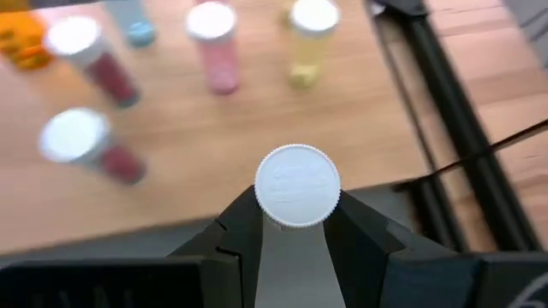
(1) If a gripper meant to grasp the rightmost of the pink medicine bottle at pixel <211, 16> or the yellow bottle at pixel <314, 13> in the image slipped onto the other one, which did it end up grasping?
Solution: the pink medicine bottle
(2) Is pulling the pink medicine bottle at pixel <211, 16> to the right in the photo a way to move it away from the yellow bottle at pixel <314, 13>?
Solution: no
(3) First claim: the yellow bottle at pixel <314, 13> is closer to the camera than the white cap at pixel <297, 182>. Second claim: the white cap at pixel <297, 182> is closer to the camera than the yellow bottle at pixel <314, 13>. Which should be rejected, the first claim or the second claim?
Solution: the first claim
